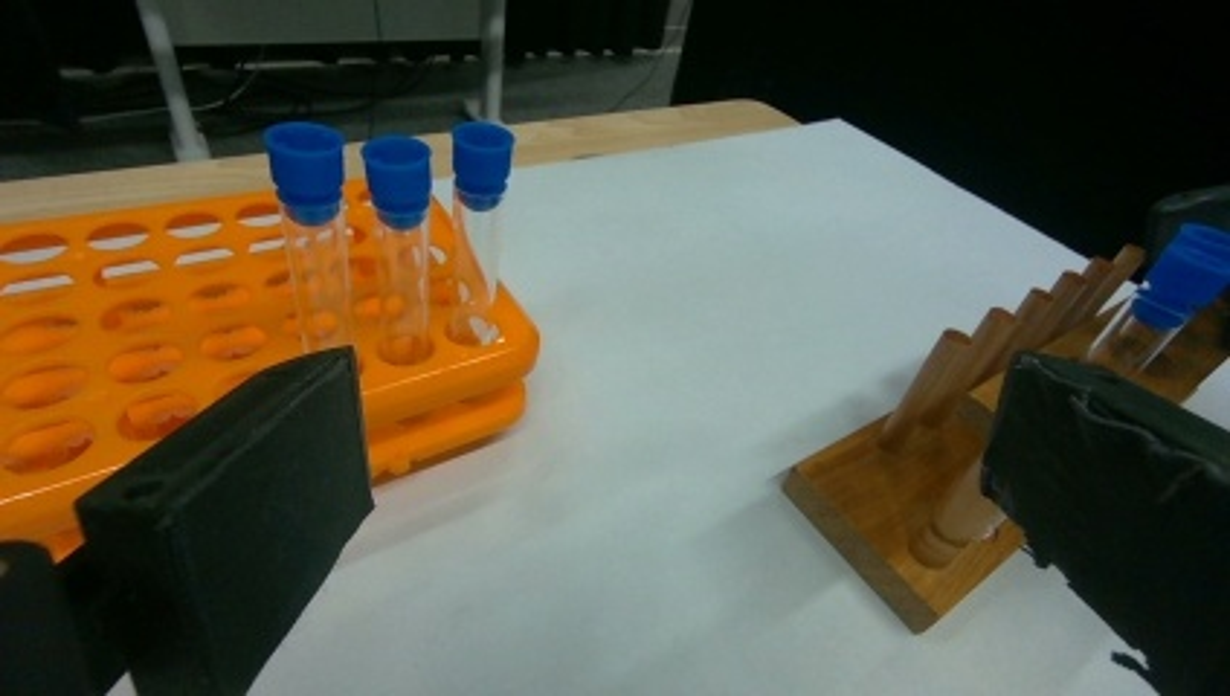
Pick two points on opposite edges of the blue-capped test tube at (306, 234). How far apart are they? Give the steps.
Real size ≈ 1.4 cm
Opposite edges: (285, 239), (345, 228)
Size in the image = √((345 − 285)² + (239 − 228)²) = 61 px
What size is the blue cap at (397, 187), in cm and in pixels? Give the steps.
Real size ≈ 2.2 cm
Opposite edges: (397, 137), (397, 227)
Size in the image = 227 − 137 = 90 px
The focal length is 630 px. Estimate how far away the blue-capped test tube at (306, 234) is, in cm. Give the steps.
Distance = focal length × real size ÷ size in the image = 630 × 1.4 ÷ 61 = 14.5 cm
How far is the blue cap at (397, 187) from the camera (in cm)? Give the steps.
Distance = focal length × real size ÷ size in the image = 630 × 2.2 ÷ 90 = 15.4 cm
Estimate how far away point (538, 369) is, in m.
0.270
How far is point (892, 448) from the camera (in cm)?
24.8
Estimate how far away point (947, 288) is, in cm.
38.0
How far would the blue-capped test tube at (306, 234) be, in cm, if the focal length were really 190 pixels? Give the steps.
Distance = focal length × real size ÷ size in the image = 190 × 1.4 ÷ 61 = 4.4 cm
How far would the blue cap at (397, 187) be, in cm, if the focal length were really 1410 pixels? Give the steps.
Distance = focal length × real size ÷ size in the image = 1410 × 2.2 ÷ 90 = 34.5 cm
